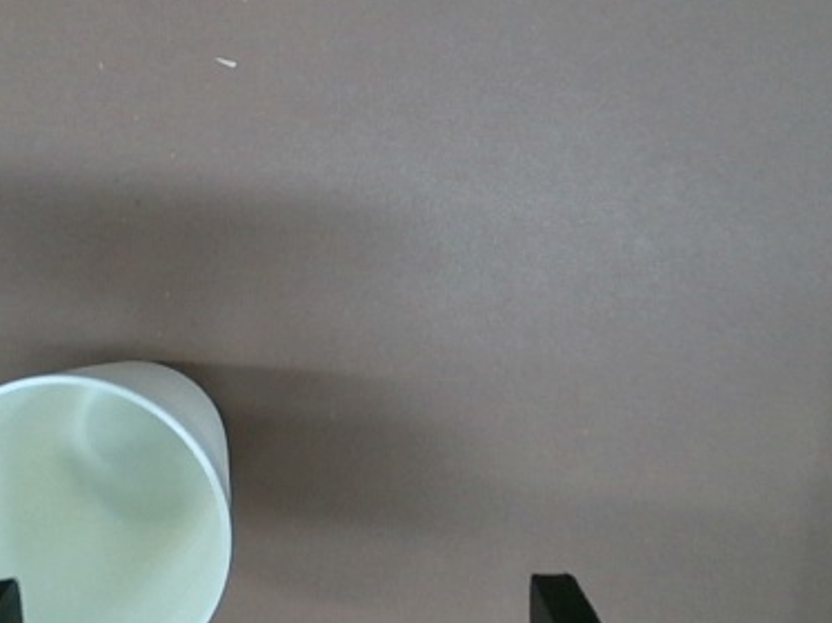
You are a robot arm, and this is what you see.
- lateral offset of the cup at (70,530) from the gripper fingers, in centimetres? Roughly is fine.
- left 7 centimetres
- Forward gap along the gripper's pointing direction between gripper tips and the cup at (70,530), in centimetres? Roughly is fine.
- 9 centimetres
